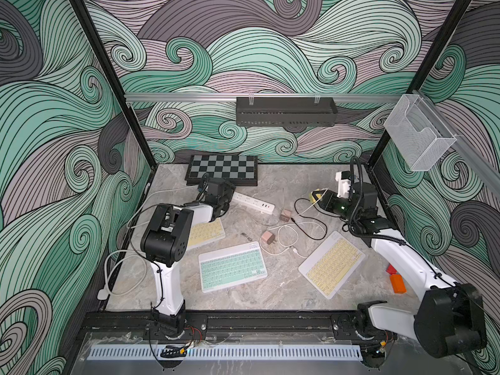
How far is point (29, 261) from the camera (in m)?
0.58
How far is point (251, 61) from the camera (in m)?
0.88
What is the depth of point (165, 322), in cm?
65.1
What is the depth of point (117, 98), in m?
0.96
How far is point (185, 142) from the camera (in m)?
1.15
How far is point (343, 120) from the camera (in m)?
1.07
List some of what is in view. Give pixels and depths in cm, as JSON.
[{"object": "green wireless keyboard", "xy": [227, 267], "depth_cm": 88.0}, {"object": "yellow charger adapter", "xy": [312, 200], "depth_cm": 82.5}, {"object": "black charging cable", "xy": [300, 198], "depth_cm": 108.6}, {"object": "pink charger adapter", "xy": [268, 237], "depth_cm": 94.3}, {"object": "white slotted cable duct", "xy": [120, 352], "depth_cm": 71.2}, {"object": "black base rail", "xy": [216, 325], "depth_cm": 76.5}]
